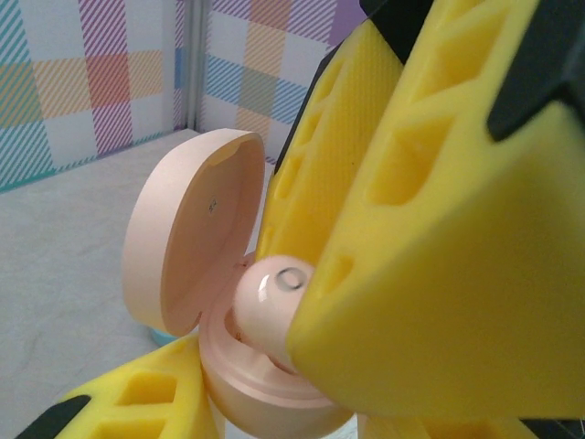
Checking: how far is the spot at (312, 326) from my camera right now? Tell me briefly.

The spot at (312, 326) sits 4.3 cm from the camera.

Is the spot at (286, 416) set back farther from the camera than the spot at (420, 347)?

yes

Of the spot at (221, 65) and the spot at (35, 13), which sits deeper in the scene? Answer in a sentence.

Of the spot at (221, 65) and the spot at (35, 13), the one sitting further away is the spot at (221, 65).

